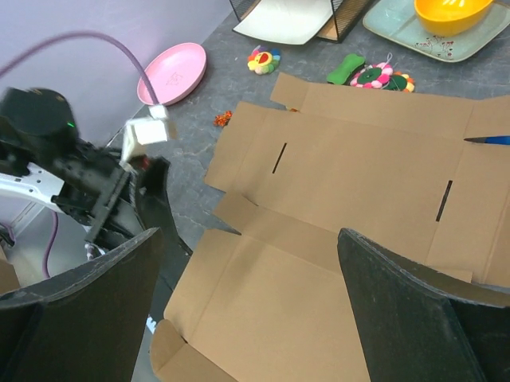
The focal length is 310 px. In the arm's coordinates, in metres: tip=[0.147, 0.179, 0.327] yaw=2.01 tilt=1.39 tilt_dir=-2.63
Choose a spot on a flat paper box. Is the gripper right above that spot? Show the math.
Flat paper box: pixel (351, 183)
Where the gripper would land: (346, 315)
Gap right in the image ≈ 0.036 m
Gap up in the image ≈ 0.190 m
Image right, in the arm's axes = (cos(yaw), sin(yaw)) = (cos(2.01), sin(2.01)) = (-0.425, 0.905)
Image up, in the arm's axes = (-sin(yaw), cos(yaw)) = (-0.905, -0.425)
Move = gap right × image right + gap up × image up = 0.036 × (-0.425, 0.905) + 0.190 × (-0.905, -0.425) = (-0.187, -0.048) m
Goal = tip + move = (0.147, 0.179) + (-0.187, -0.048) = (-0.040, 0.131) m
Length of the move = √((-0.187)² + (-0.048)²) = 0.193 m
Lined up (within 0.02 m)? 0.193 ≥ 0.02, so no
